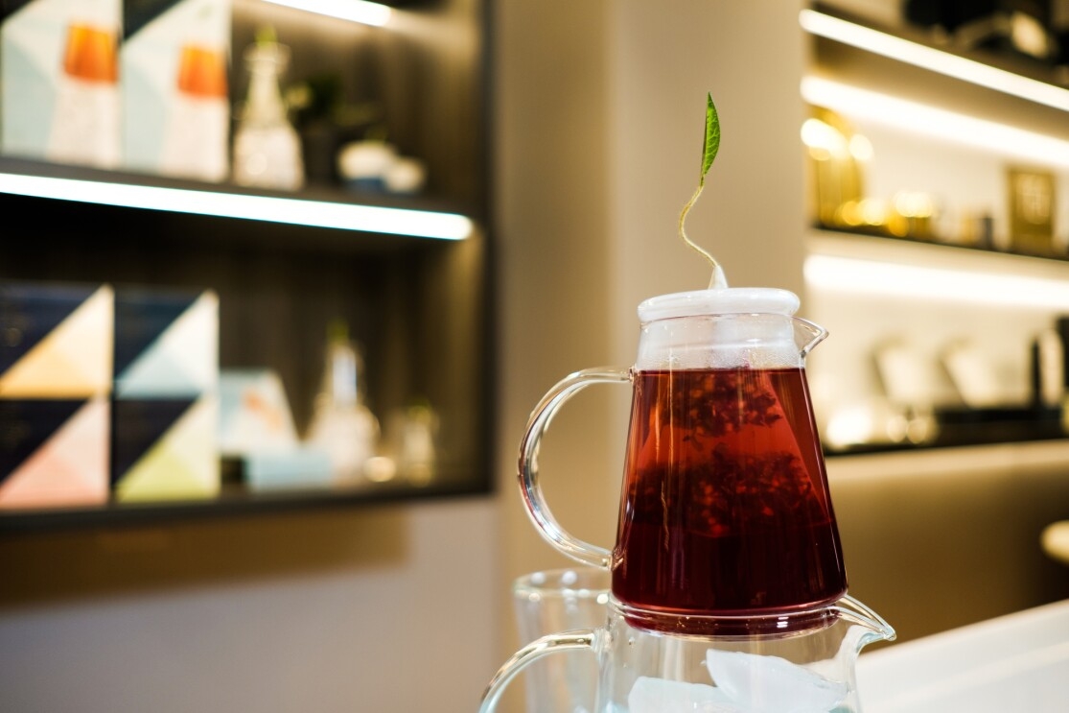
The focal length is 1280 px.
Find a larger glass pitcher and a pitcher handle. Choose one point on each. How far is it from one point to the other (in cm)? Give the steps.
Larger glass pitcher: at (712, 462), depth ≈ 47.0 cm
Pitcher handle: at (530, 463), depth ≈ 52.0 cm
Offset across the image ≈ 6.7 cm
Depth offset = 52.0 - 47.0 = 5.0 cm
Total distance = sqrt(offset across the image^2 + depth offset^2) = sqrt(6.7^2 + 5.0^2) = 8.4 cm
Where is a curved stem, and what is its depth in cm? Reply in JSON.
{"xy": [698, 249], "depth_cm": 49.0}
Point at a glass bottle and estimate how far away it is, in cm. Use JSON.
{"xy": [343, 410], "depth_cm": 151.5}
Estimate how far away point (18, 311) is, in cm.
118.4
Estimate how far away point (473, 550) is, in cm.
160.6
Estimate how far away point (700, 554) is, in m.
0.465
